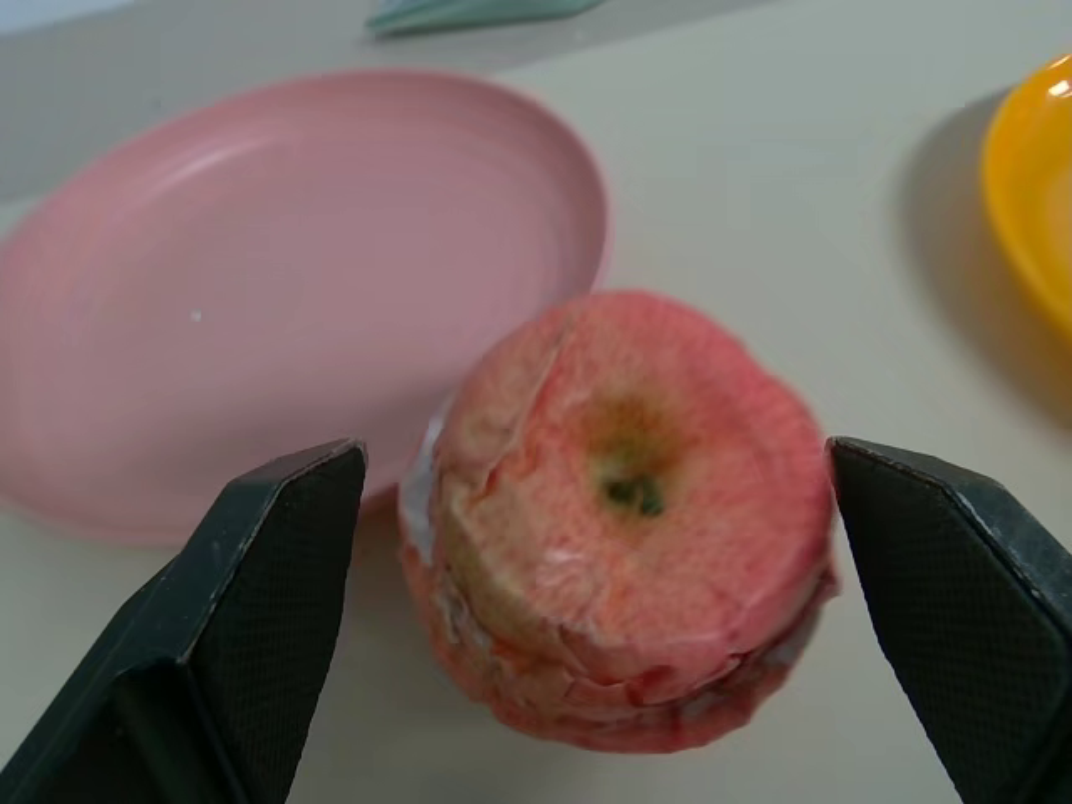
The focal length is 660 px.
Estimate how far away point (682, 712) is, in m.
0.09
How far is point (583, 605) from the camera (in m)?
0.08
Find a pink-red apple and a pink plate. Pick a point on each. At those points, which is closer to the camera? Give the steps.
Pink-red apple: pixel (615, 503), depth ~ 8.8 cm
Pink plate: pixel (151, 325), depth ~ 21.0 cm
Depths: 8.8 < 21.0
Answer: pink-red apple
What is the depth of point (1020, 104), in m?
0.20
